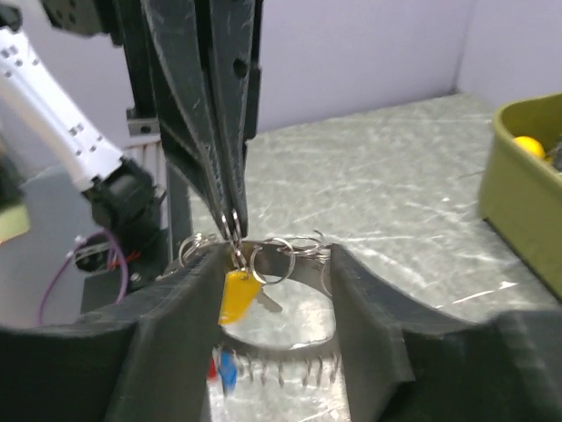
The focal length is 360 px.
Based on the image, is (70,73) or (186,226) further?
(70,73)

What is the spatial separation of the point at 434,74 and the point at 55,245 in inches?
35.18

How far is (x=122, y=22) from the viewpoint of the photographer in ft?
0.545

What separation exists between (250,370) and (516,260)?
0.407 m

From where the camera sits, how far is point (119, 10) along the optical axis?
163 millimetres

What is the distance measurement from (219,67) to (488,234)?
0.532 meters

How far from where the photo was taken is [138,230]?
54.4cm

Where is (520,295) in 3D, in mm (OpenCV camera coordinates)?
(322, 114, 471)

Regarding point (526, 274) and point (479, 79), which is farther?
point (479, 79)

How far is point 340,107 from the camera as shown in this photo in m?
0.860

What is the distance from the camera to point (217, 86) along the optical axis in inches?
6.63

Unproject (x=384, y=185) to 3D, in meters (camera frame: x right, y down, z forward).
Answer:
(0.189, -0.047, 0.650)

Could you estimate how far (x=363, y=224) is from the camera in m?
0.586

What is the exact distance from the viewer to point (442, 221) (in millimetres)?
577

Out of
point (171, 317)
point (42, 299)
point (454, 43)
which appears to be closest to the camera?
point (171, 317)

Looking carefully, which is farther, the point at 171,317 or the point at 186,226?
the point at 186,226

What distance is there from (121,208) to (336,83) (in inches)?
21.95

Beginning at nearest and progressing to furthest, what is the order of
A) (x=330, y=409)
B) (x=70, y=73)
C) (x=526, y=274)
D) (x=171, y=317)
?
(x=171, y=317) → (x=330, y=409) → (x=526, y=274) → (x=70, y=73)

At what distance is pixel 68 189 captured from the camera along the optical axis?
711 mm

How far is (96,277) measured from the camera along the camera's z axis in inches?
21.49

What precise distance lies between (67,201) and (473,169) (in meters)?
0.768

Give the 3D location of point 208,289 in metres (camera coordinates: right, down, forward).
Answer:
(-0.023, 0.025, 0.115)

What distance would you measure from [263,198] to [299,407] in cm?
35.4
